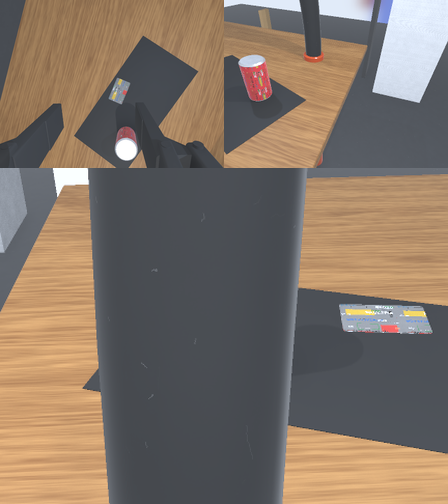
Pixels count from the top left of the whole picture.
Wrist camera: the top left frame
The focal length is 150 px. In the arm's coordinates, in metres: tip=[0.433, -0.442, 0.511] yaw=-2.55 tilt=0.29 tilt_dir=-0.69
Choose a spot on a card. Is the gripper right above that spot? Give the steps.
Card: at (119, 91)
Spot straight below the gripper: (120, 91)
Error right in the picture ≈ -0.001 m
Error up in the picture ≈ 0.003 m
Picture right, in the arm's axes = (cos(yaw), sin(yaw)) = (cos(-2.55), sin(-2.55)) = (-0.830, -0.558)
Picture up, in the arm's axes = (-sin(yaw), cos(yaw)) = (0.558, -0.830)
Move = error right * picture right + error up * picture up = -0.001 * (-0.830, -0.558) + 0.003 * (0.558, -0.830) = (0.003, -0.002) m
Target = tip + move = (0.433, -0.442) + (0.003, -0.002) = (0.436, -0.444) m
Distance to move = sqrt(0.003^2 + (-0.002)^2) = 0.004 m
Lined up (within 0.02 m)? 0.004 < 0.02, so yes
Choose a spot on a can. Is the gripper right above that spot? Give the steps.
Can: at (126, 144)
Spot straight below the gripper: (120, 91)
Error right in the picture ≈ 0.021 m
Error up in the picture ≈ -0.143 m
Picture right, in the arm's axes = (cos(yaw), sin(yaw)) = (cos(-2.55), sin(-2.55)) = (-0.830, -0.558)
Picture up, in the arm's axes = (-sin(yaw), cos(yaw)) = (0.558, -0.830)
Move = error right * picture right + error up * picture up = 0.021 * (-0.830, -0.558) + (-0.143) * (0.558, -0.830) = (-0.097, 0.107) m
Target = tip + move = (0.433, -0.442) + (-0.097, 0.107) = (0.336, -0.335) m
Distance to move = sqrt((-0.097)^2 + 0.107^2) = 0.144 m
Lined up (within 0.02 m)? 0.144 >= 0.02, so no
